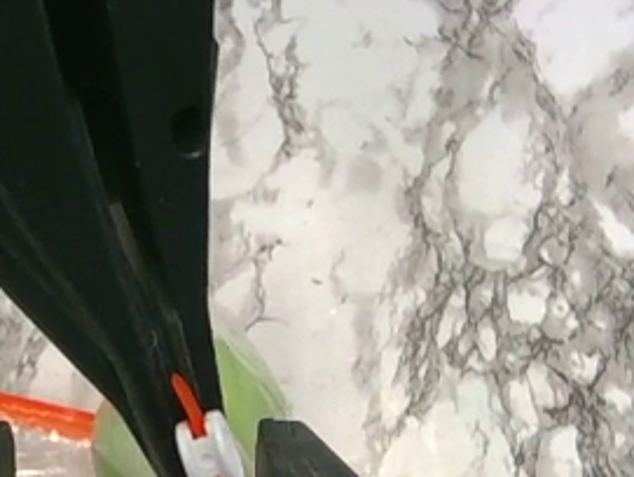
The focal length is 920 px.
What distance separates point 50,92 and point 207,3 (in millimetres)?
30

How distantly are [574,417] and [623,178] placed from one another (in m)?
0.159

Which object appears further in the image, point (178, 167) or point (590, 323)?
point (590, 323)

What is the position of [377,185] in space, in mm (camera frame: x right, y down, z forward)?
(35, -31, 581)

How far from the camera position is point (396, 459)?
0.487 m

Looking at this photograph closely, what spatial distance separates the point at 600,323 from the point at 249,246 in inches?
7.92

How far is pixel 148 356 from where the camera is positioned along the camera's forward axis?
0.580 ft

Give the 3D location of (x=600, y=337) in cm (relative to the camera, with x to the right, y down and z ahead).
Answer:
(15.2, 5.5, 52.5)

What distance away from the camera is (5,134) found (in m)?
0.151

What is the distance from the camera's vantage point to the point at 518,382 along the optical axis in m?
0.510

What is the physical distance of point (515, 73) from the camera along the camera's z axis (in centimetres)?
62.6

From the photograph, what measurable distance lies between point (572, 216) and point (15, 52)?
46.6 cm

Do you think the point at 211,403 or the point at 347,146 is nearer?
the point at 211,403

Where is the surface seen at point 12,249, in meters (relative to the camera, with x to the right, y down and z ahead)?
(-0.066, 0.002, 0.194)

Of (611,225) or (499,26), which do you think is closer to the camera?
(611,225)

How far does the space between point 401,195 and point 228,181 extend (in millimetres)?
107

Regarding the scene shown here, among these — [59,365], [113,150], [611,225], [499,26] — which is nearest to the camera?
[113,150]

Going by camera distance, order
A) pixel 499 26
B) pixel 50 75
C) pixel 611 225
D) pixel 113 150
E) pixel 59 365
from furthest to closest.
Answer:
1. pixel 499 26
2. pixel 611 225
3. pixel 59 365
4. pixel 113 150
5. pixel 50 75

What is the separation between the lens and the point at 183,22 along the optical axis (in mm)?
158

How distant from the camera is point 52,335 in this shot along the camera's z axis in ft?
0.662

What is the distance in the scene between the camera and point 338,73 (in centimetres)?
63.0

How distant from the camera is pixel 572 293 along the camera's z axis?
53.9 cm
